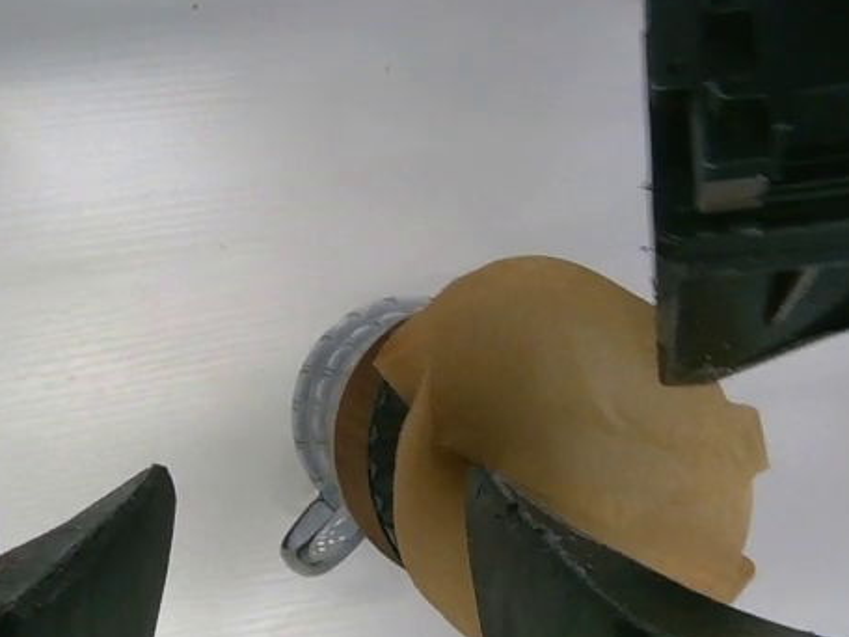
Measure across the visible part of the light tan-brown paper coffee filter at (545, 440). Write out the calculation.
Physical span ≈ 9.4 cm
Edges: (397, 462), (755, 411)
Span in the image = √((755 - 397)² + (462 - 411)²) = 362 px
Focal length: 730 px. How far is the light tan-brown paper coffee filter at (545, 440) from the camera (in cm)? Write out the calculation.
Distance = focal length × physical span / span in the image = 730 × 9.4 / 362 = 19.0 cm
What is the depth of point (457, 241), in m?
0.360
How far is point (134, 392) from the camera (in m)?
0.346
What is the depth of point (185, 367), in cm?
34.8
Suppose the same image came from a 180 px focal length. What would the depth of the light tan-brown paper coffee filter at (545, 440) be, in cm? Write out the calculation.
Distance = focal length × physical span / span in the image = 180 × 9.4 / 362 = 4.7 cm
